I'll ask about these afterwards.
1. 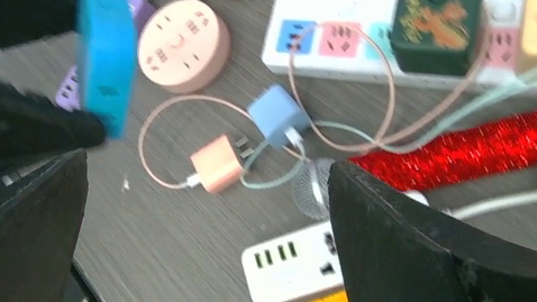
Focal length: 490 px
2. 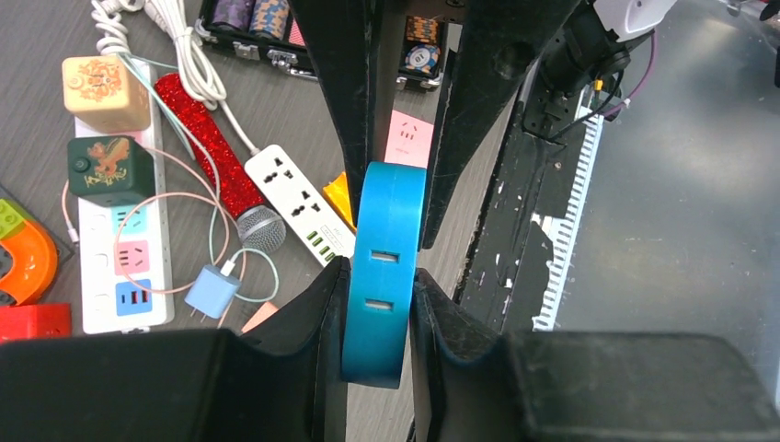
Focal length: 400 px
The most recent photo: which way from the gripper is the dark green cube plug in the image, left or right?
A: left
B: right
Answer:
A
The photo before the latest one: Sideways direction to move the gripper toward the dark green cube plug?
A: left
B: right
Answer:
B
